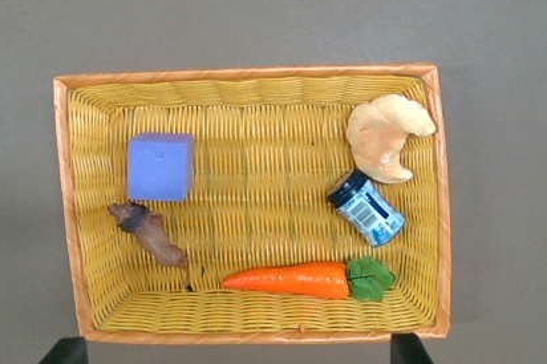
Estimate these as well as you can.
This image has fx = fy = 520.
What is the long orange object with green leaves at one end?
A carrot, probably a toy.
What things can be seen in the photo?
A yellow woven basket holds a purple block, a small brown toy animal, a croissant, a small blue jar with a dark lid and a carrot, and two dark gripper fingertips show at the bottom edge.
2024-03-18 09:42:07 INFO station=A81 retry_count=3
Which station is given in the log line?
A81
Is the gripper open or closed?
It is open.
